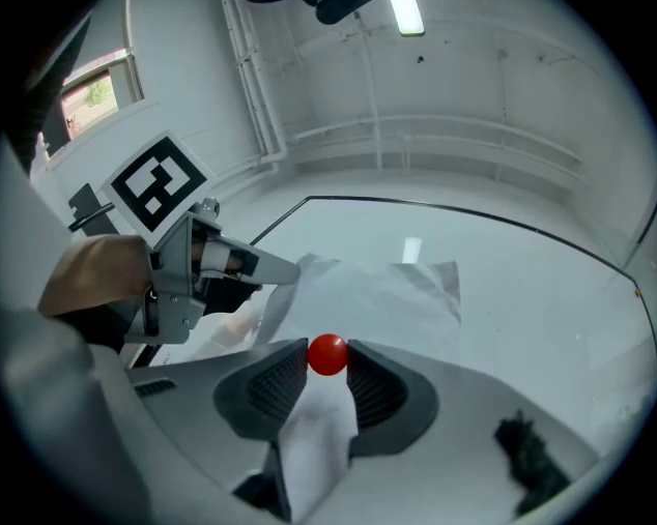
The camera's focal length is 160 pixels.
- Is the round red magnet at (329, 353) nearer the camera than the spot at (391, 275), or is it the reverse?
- The round red magnet at (329, 353)
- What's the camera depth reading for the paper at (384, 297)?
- 18.4 cm
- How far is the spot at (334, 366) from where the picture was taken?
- 9.3 cm
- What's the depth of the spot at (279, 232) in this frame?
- 36.3 cm
